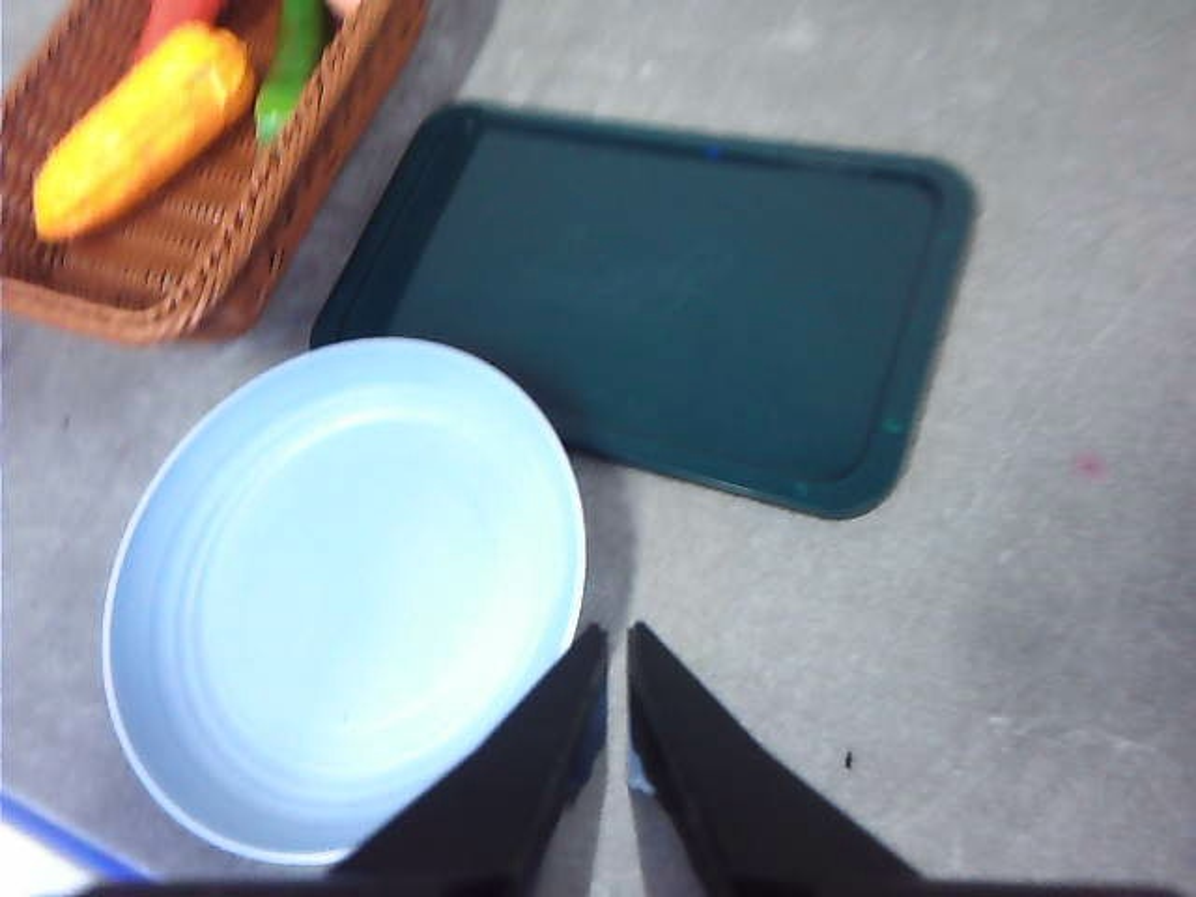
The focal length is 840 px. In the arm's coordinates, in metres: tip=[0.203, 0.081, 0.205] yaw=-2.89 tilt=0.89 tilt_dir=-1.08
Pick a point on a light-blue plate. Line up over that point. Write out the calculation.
Light-blue plate: pixel (339, 589)
Spot straight below the gripper: (765, 783)
Offset right in the image ≈ -0.166 m
Offset up in the image ≈ 0.076 m
Image right, in the arm's axes = (cos(yaw), sin(yaw)) = (cos(-2.89), sin(-2.89)) = (-0.969, -0.249)
Image up, in the arm's axes = (-sin(yaw), cos(yaw)) = (0.249, -0.969)
Move = offset right * image right + offset up * image up = -0.166 * (-0.969, -0.249) + 0.076 * (0.249, -0.969) = (0.180, -0.032) m
Goal = tip + move = (0.203, 0.081) + (0.180, -0.032) = (0.383, 0.049) m
Distance to move = sqrt(0.180^2 + (-0.032)^2) = 0.183 m
Lined up before moving (within 0.02 m)? 0.183 >= 0.02, so no
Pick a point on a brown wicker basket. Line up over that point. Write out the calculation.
Brown wicker basket: pixel (113, 281)
Spot straight below the gripper: (765, 783)
Offset right in the image ≈ -0.309 m
Offset up in the image ≈ 0.243 m
Image right, in the arm's axes = (cos(yaw), sin(yaw)) = (cos(-2.89), sin(-2.89)) = (-0.969, -0.249)
Image up, in the arm's axes = (-sin(yaw), cos(yaw)) = (0.249, -0.969)
Move = offset right * image right + offset up * image up = -0.309 * (-0.969, -0.249) + 0.243 * (0.249, -0.969) = (0.360, -0.159) m
Goal = tip + move = (0.203, 0.081) + (0.360, -0.159) = (0.563, -0.078) m
Distance to move = sqrt(0.360^2 + (-0.159)^2) = 0.394 m
Lined up before moving (within 0.02 m)? 0.394 >= 0.02, so no
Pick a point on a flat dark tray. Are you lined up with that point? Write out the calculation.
Flat dark tray: pixel (673, 301)
Spot straight below the gripper: (765, 783)
Offset right in the image ≈ -0.022 m
Offset up in the image ≈ 0.191 m
Image right, in the arm's axes = (cos(yaw), sin(yaw)) = (cos(-2.89), sin(-2.89)) = (-0.969, -0.249)
Image up, in the arm's axes = (-sin(yaw), cos(yaw)) = (0.249, -0.969)
Move = offset right * image right + offset up * image up = -0.022 * (-0.969, -0.249) + 0.191 * (0.249, -0.969) = (0.069, -0.180) m
Goal = tip + move = (0.203, 0.081) + (0.069, -0.180) = (0.272, -0.099) m
Distance to move = sqrt(0.069^2 + (-0.180)^2) = 0.193 m
Lined up (within 0.02 m)? 0.193 >= 0.02, so no
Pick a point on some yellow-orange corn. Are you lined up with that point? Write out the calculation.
Yellow-orange corn: pixel (142, 128)
Spot straight below the gripper: (765, 783)
Offset right in the image ≈ -0.272 m
Offset up in the image ≈ 0.297 m
Image right, in the arm's axes = (cos(yaw), sin(yaw)) = (cos(-2.89), sin(-2.89)) = (-0.969, -0.249)
Image up, in the arm's axes = (-sin(yaw), cos(yaw)) = (0.249, -0.969)
Move = offset right * image right + offset up * image up = -0.272 * (-0.969, -0.249) + 0.297 * (0.249, -0.969) = (0.338, -0.220) m
Goal = tip + move = (0.203, 0.081) + (0.338, -0.220) = (0.541, -0.139) m
Distance to move = sqrt(0.338^2 + (-0.220)^2) = 0.403 m
Lined up (within 0.02 m)? 0.403 >= 0.02, so no
